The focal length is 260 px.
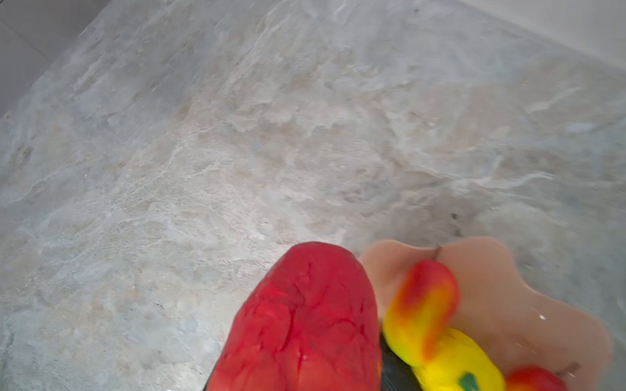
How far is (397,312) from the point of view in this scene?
0.670 ft

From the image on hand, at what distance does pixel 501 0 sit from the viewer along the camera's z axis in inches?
15.31

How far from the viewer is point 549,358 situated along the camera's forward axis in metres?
0.215

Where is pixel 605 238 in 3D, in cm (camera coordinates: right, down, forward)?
(31.5, 4.4, 28.3)

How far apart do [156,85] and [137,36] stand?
0.324 feet

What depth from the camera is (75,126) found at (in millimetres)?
371

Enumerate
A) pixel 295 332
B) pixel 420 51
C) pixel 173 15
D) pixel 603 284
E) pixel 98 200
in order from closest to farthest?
pixel 295 332 → pixel 603 284 → pixel 98 200 → pixel 420 51 → pixel 173 15

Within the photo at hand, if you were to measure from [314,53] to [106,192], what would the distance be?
1.080ft

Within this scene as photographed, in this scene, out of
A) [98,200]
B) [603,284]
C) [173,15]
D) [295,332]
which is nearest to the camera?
[295,332]

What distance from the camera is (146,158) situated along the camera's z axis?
0.347 metres

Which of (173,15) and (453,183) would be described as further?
(173,15)

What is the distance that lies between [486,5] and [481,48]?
0.070 metres

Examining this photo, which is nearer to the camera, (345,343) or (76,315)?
(345,343)

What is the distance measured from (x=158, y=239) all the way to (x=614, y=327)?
498 mm

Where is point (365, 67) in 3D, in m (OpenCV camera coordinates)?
(0.071, -0.162, 0.374)

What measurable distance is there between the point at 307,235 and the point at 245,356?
0.770 feet

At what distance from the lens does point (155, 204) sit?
0.324 metres

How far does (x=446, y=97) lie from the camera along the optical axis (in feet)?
1.152

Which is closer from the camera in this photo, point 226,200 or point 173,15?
point 226,200

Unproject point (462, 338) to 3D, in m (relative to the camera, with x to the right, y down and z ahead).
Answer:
(0.118, 0.106, 0.199)

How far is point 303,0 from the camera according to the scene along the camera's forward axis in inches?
16.51

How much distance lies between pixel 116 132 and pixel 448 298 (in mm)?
440

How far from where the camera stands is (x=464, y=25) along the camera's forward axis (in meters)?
0.388
